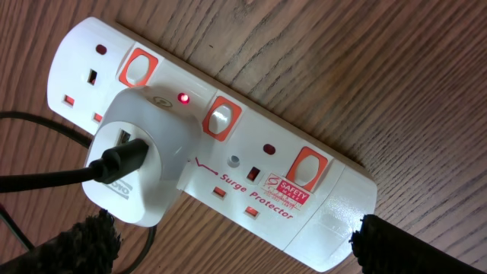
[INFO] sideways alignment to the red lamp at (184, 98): Left 0.032 m.
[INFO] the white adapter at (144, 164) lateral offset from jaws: Left 0.042 m.
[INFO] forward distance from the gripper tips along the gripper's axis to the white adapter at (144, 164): 0.021 m.
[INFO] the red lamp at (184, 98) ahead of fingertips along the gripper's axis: 0.061 m.
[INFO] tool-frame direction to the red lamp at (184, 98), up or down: Up.
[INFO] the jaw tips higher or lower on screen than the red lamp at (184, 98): Lower.
